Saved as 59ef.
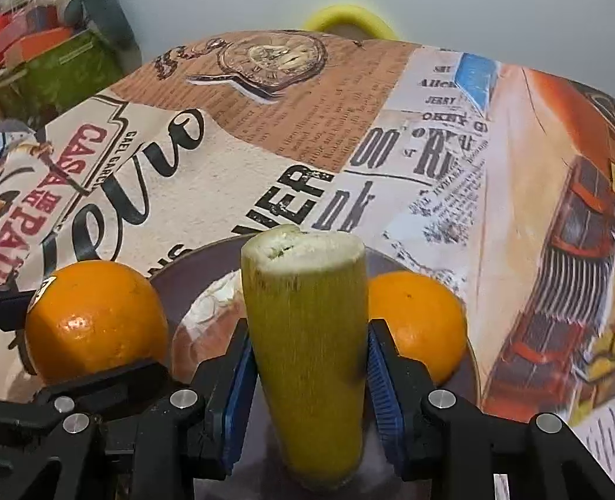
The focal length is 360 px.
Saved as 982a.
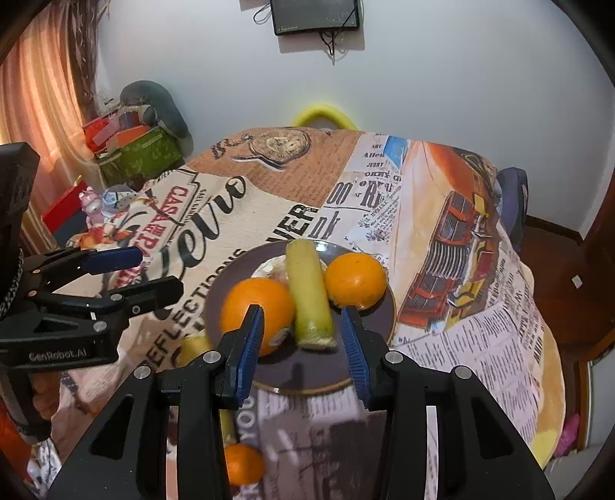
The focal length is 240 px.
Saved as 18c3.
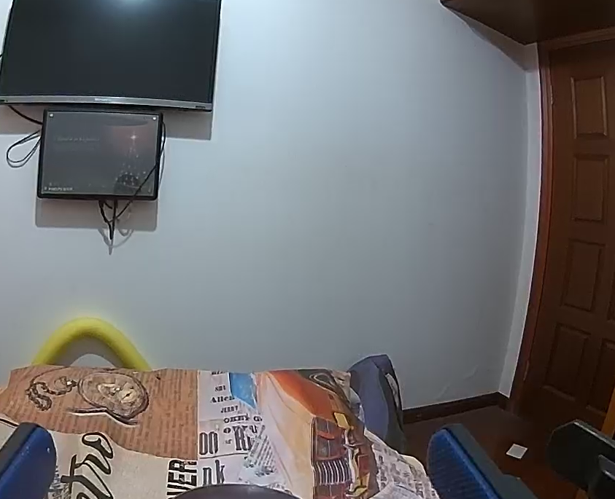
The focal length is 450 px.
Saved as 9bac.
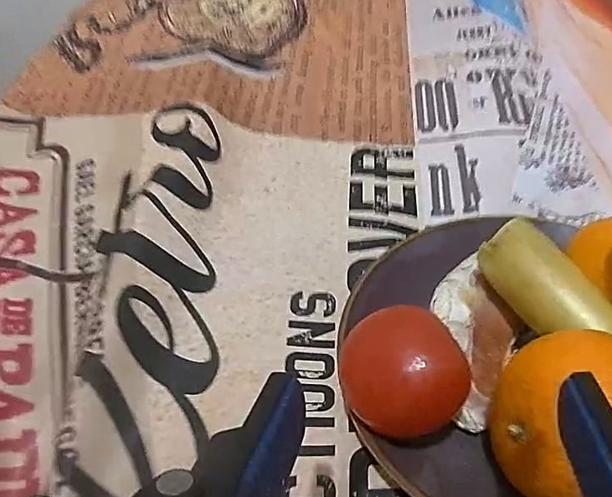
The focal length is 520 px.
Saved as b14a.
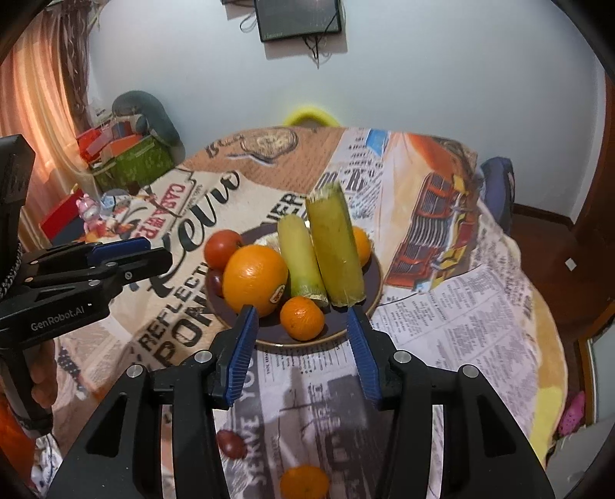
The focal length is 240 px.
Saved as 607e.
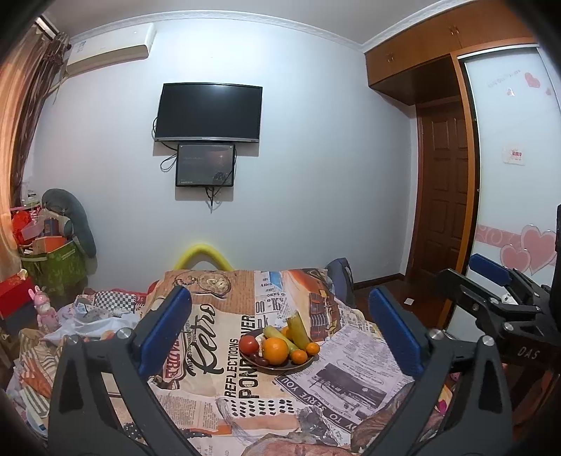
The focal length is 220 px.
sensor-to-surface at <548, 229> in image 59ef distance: 219 mm
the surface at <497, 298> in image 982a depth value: 206 mm
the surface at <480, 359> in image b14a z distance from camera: 161 mm
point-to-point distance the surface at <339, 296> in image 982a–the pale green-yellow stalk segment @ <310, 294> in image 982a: 28 mm
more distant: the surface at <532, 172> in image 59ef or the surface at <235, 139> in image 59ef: the surface at <235, 139> in image 59ef
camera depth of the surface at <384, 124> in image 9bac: 350 mm
